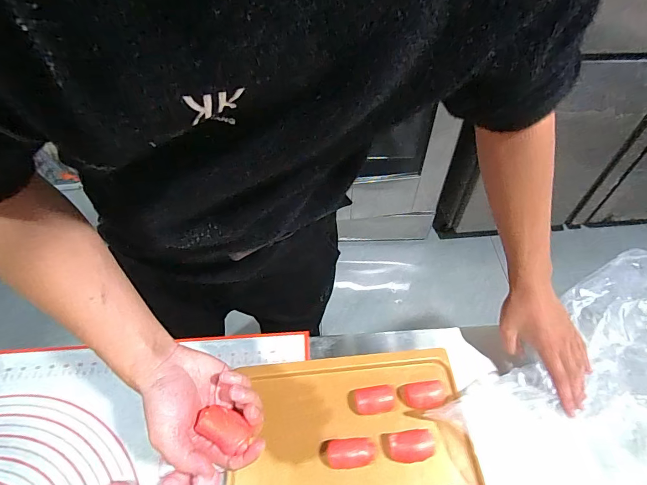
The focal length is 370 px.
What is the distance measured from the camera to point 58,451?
0.49 m

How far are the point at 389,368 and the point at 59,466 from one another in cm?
44.4

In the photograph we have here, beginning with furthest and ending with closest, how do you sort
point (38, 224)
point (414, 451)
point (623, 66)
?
point (623, 66) > point (414, 451) > point (38, 224)

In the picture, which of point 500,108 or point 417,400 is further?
point 417,400

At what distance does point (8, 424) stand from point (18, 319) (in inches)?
55.34

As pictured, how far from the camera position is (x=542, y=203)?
0.43 m

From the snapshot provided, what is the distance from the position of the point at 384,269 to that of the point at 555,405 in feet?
3.74

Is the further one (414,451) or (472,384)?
(472,384)

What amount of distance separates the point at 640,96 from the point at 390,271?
1.05m

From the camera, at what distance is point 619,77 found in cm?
115.8

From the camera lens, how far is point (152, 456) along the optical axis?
1.565 ft

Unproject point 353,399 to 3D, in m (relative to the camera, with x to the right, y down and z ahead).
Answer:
(0.042, 0.216, 0.501)

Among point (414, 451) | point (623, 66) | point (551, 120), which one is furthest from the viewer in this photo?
point (623, 66)

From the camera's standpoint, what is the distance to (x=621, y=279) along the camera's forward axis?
57.2 centimetres

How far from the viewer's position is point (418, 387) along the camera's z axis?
49.4 centimetres

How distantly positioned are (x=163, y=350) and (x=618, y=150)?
1.50m

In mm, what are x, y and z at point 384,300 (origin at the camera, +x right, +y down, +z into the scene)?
(258, 242, 1527)

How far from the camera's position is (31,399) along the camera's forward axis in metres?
0.52

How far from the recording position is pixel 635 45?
112.5cm

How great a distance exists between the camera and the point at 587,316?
562mm

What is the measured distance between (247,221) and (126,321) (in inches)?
6.07

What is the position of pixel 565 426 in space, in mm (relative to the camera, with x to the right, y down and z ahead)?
(327, 249, 481)
